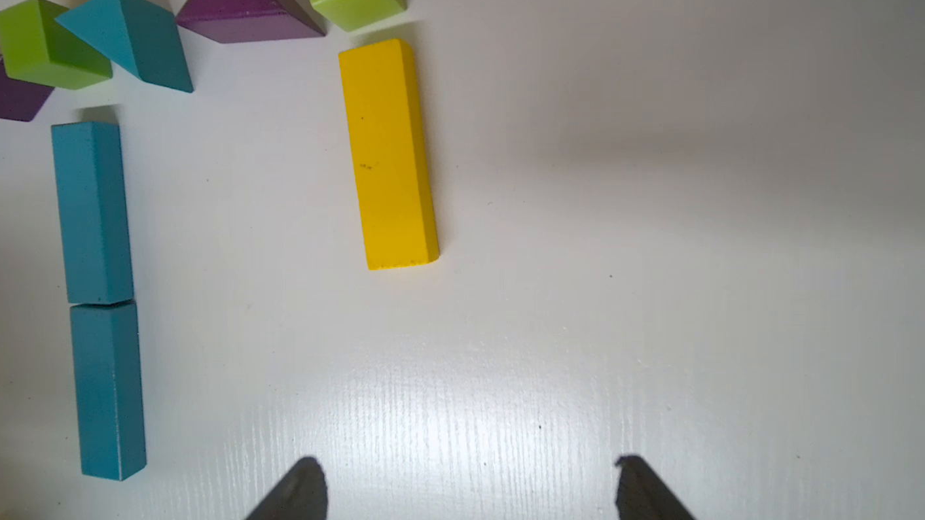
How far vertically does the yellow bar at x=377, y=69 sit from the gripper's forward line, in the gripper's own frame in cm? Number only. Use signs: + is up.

6

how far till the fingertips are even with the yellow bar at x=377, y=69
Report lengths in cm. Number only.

13

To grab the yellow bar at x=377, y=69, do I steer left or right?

left

